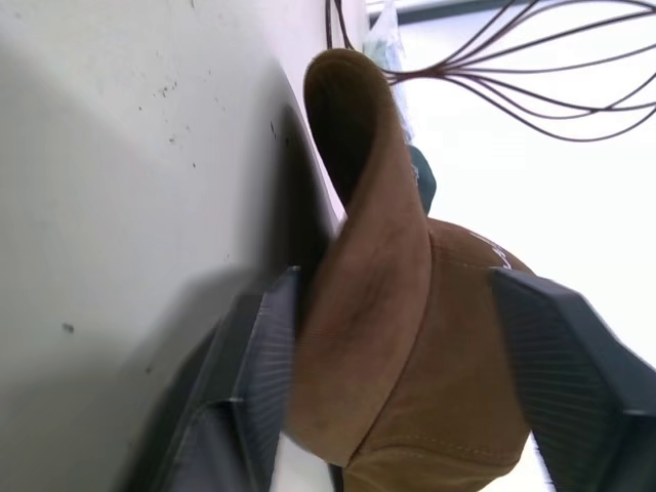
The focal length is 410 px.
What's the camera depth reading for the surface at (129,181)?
7.6 centimetres.
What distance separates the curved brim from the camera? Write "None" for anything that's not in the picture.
11.7 centimetres.
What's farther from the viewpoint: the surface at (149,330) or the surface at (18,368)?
The surface at (149,330).
